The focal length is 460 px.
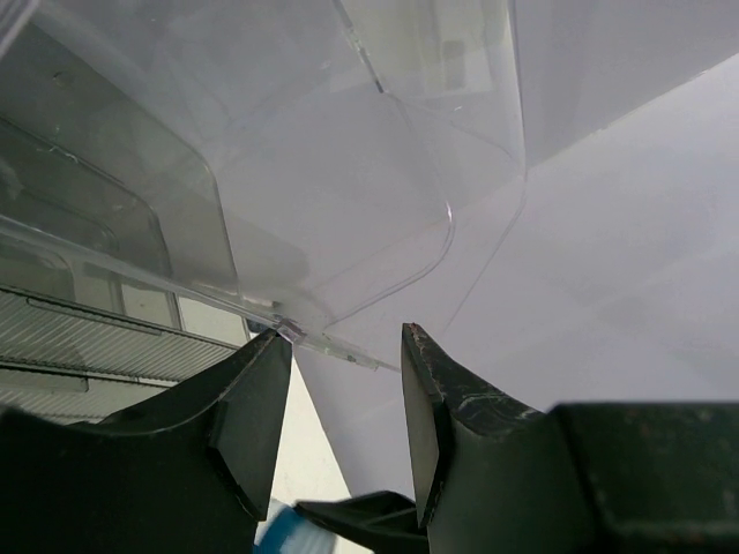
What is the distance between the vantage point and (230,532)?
8.1cm

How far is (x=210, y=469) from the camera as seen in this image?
71 mm

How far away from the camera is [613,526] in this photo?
0.029 m

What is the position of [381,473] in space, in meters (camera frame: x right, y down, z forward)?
(0.034, 0.315, 0.739)

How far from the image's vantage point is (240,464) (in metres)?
0.084

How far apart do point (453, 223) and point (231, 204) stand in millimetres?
423

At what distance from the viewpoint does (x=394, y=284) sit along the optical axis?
0.739m

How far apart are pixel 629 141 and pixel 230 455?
2.613 feet

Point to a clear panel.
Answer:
(335, 231)

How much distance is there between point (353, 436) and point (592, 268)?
469 mm

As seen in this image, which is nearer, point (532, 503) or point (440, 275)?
point (532, 503)

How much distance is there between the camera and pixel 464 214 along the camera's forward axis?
2.479ft

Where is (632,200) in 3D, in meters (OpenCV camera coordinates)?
(0.411, -0.123, 0.681)

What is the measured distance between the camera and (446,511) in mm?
65

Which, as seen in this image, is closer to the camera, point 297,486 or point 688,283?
point 297,486

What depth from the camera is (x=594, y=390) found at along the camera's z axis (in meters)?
0.660

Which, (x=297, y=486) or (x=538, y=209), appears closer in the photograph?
(x=297, y=486)

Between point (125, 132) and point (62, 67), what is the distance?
56 millimetres
